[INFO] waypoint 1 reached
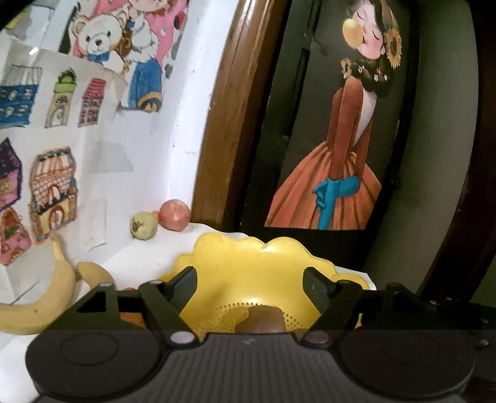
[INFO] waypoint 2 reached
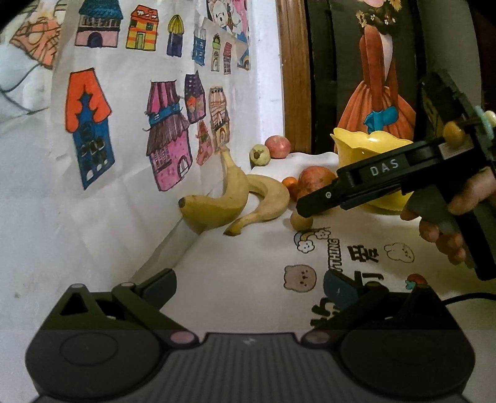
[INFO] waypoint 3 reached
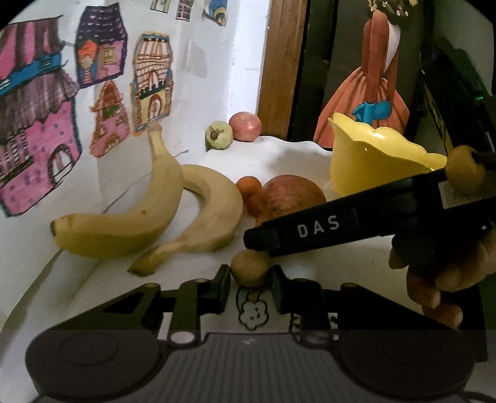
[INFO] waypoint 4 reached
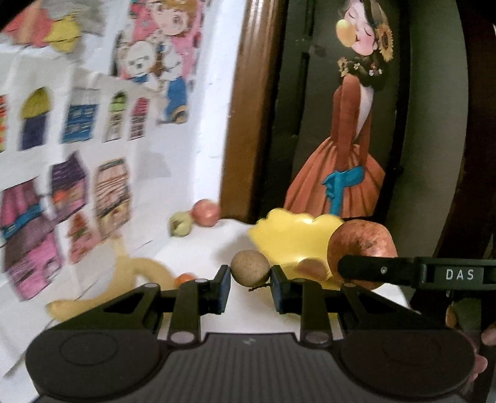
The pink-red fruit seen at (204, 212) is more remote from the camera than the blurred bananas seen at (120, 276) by 0.251 metres.
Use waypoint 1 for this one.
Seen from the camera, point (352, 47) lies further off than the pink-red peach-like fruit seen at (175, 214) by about 0.194 metres.
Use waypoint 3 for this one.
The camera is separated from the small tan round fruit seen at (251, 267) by 0.141 metres.
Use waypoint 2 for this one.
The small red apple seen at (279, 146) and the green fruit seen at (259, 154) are 0.077 metres apart.
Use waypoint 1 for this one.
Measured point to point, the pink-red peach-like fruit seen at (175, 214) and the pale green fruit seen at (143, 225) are 0.075 metres apart.
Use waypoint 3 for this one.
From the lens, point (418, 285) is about 0.103 metres away.
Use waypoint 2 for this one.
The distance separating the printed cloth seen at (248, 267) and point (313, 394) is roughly 0.196 metres.
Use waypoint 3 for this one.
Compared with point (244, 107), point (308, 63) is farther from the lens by 0.100 metres.
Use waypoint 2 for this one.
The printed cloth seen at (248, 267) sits 0.230 metres from the camera.
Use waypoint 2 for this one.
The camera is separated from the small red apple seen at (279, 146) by 0.558 metres.
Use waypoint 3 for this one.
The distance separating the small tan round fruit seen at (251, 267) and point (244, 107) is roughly 0.441 metres.
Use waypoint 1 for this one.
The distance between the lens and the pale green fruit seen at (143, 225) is 0.382 metres.
